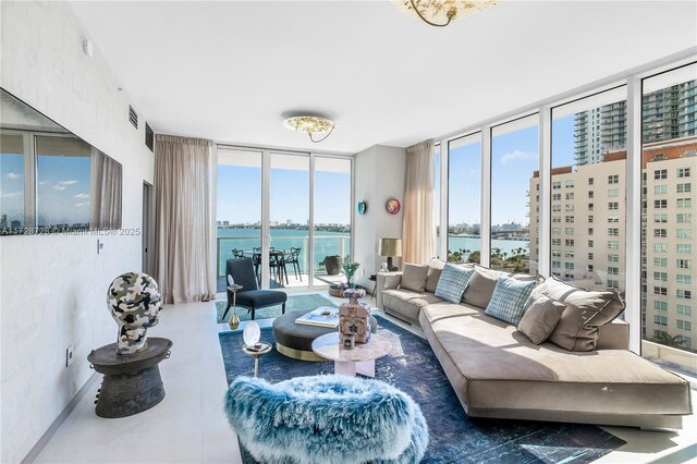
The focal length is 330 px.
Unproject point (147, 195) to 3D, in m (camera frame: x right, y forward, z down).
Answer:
(-3.19, 5.30, -0.58)

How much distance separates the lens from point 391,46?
2.72 metres

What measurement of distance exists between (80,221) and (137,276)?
52cm

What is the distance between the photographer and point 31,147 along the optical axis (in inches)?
67.0

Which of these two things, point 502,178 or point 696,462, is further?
point 502,178

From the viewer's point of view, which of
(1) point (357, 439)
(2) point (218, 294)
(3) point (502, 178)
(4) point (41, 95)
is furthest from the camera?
(2) point (218, 294)

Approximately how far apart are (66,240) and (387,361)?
2727mm

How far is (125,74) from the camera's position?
326cm

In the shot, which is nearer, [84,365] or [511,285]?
[84,365]

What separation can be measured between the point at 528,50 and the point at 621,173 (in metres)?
1.63

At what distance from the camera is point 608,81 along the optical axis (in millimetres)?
3320

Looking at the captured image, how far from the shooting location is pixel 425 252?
5707 mm

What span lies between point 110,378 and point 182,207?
3.64 m

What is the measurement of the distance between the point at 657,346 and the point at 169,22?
4980mm

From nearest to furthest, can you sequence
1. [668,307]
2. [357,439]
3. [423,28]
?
[357,439] < [423,28] < [668,307]

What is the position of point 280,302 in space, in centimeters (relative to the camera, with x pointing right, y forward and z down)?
(-94, 460, 97)

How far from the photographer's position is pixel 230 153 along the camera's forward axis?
6.16 metres

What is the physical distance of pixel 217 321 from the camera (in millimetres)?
4531

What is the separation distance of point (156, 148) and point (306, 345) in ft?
14.0

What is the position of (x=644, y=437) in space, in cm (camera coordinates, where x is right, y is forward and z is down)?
(187, 211, 130)

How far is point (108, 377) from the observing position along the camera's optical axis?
2.34 m

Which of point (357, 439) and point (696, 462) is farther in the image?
point (696, 462)

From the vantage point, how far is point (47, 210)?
6.17 ft
